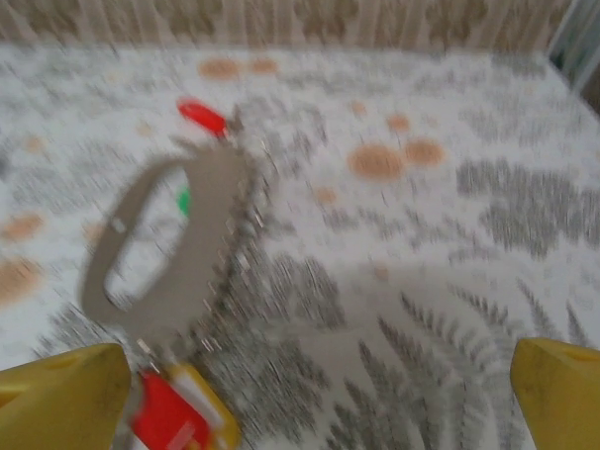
- Would the red tag at (168,424) remain out ahead of the end effector after it moves 2 centimetres forward?
A. No B. Yes
- B
- what's the side-to-side gap from the fingers to the red-tagged key at (190,108)
A. left by 10.0 centimetres B. right by 10.0 centimetres
- A
- Could you work out how far sideways the hand must move to line up with the red tag at (168,424)?
A. left by 6.4 centimetres B. right by 6.4 centimetres
- A
- For the tool to point directly at the red tag at (168,424), does it move up or down in the camera picture?
A. up B. down
- B
